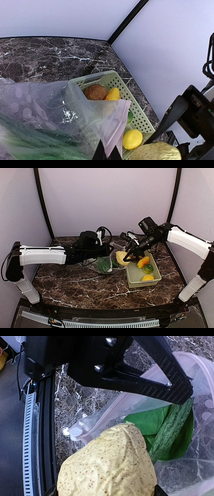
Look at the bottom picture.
What's the range from the camera to the surface at (84, 337)? (in inches) Just the number.
=> 3.3
What depth does the camera see the surface at (190, 472) at? (in inches) Just the number.
=> 10.4
If I drew a straight line from the surface at (115, 468) to the surface at (84, 337), how long would it be? (in inches) Just the number.
=> 3.0
From this vantage point, how far off is the surface at (195, 438)? (in inches) Just the number.
=> 11.3
In the actual world, the surface at (195, 438) is how far from the surface at (19, 417)? (in inches) Just the number.
=> 21.1
i need the depth for the surface at (115, 468)
(in inches) Just the number.
=> 2.8
